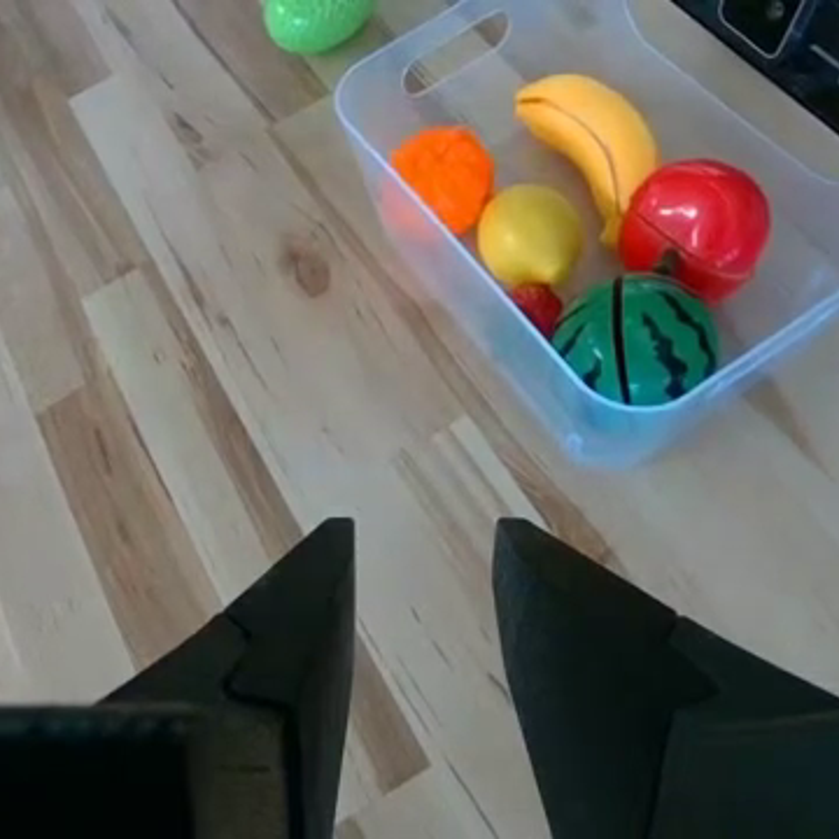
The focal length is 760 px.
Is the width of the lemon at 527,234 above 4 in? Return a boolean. false
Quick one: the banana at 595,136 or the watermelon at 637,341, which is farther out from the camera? the banana
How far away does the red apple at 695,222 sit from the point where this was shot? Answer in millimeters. approx. 297 mm
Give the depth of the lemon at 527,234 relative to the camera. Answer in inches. approx. 12.7 in
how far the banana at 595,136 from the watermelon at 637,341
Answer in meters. approx. 0.109 m
